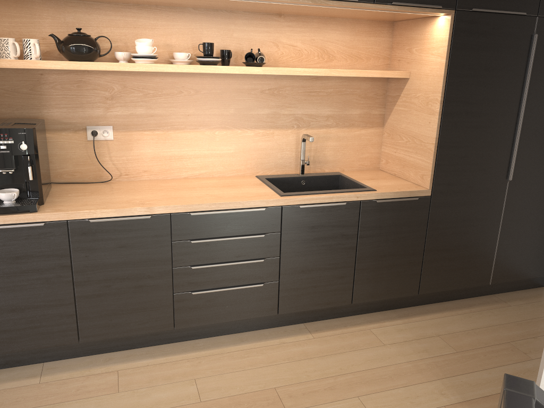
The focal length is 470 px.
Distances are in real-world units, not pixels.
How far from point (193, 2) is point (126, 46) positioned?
1.60 ft

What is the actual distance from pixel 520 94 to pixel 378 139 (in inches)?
37.0

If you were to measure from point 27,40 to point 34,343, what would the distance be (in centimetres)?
156

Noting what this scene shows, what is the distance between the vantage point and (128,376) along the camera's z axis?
243cm

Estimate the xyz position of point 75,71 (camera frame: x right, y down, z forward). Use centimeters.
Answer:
(-112, -75, 267)

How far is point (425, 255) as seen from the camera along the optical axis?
3.09m

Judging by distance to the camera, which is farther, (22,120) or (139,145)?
(139,145)

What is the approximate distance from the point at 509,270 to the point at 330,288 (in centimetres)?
142

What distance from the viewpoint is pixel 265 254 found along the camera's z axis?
271 cm

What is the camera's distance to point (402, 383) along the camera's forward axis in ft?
8.05

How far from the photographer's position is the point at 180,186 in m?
2.85

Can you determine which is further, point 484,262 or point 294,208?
point 484,262

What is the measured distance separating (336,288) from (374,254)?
319 millimetres

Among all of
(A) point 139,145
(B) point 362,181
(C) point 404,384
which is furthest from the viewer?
(B) point 362,181

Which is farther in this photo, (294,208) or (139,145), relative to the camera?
(139,145)

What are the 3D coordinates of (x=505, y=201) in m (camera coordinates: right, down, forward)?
(1.58, -0.02, 3.18)

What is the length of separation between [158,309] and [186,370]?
36cm

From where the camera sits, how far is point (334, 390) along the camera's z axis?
7.81ft

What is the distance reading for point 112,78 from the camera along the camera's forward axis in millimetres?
2744

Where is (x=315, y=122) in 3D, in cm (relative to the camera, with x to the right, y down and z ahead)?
(30, -56, 323)

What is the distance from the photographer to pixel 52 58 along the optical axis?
2.62 meters

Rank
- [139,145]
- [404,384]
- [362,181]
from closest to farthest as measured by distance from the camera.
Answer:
1. [404,384]
2. [139,145]
3. [362,181]

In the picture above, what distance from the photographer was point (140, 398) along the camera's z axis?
2.28 m
